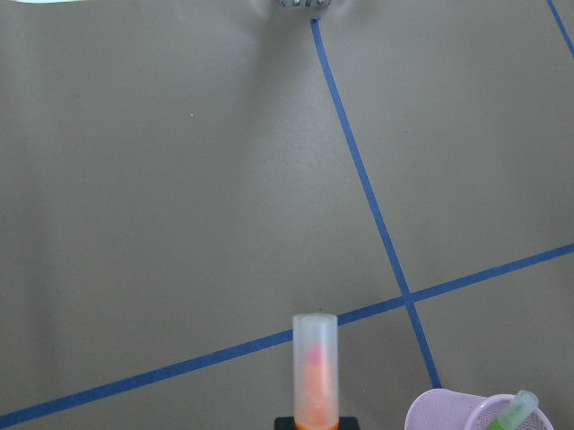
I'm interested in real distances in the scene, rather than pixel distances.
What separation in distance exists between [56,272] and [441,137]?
1.463 feet

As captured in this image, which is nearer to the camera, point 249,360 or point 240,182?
point 249,360

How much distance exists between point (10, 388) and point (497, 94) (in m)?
0.629

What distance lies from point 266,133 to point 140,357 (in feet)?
0.849

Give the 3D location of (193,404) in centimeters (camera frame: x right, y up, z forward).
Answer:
(-8.3, -16.7, 37.0)

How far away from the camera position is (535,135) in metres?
0.548

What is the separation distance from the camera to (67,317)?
36.6 centimetres

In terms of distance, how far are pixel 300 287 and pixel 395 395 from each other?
14.2 centimetres

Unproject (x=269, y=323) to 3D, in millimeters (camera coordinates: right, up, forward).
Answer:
(-17, -104, 404)

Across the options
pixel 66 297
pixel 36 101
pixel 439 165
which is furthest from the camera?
pixel 439 165

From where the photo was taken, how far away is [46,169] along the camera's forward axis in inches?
15.62

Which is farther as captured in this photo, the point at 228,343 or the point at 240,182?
the point at 240,182

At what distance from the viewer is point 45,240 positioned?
379mm

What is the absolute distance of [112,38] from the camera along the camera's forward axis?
44.8cm

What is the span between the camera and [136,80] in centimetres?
44.2

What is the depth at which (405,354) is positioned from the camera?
42.6 centimetres

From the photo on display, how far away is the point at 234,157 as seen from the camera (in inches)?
17.46

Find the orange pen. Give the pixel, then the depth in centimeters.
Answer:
(314, 377), 17.1 centimeters
